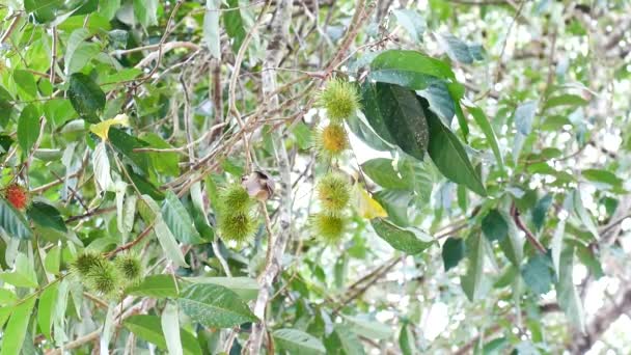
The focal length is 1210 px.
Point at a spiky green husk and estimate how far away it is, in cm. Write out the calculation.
Pixel: (339, 100)
Edges: (338, 79), (339, 121)
Apparent span = √((339 - 338)² + (121 - 79)²) = 42 px
Actual span ≈ 5.2 cm
Distance = focal length · actual span / apparent span = 1210 · 5.2 / 42 = 149.8 cm
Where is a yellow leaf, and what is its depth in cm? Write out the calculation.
Pixel: (108, 124)
Edges: (92, 132), (129, 117)
Apparent span = √((129 - 92)² + (132 - 117)²) = 40 px
Actual span ≈ 4.9 cm
Distance = focal length · actual span / apparent span = 1210 · 4.9 / 40 = 148.2 cm
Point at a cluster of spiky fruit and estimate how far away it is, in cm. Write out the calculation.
Pixel: (336, 114)
Edges: (328, 158), (343, 80)
Apparent span = √((343 - 328)² + (158 - 80)²) = 79 px
Actual span ≈ 9.6 cm
Distance = focal length · actual span / apparent span = 1210 · 9.6 / 79 = 147.0 cm
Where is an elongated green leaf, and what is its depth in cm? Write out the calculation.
Pixel: (451, 157)
Edges: (426, 112), (481, 195)
Apparent span = √((481 - 426)² + (195 - 112)²) = 100 px
Actual span ≈ 12.4 cm
Distance = focal length · actual span / apparent span = 1210 · 12.4 / 100 = 150.0 cm
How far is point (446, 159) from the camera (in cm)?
150.8
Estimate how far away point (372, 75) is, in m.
1.445
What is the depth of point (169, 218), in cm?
157.0
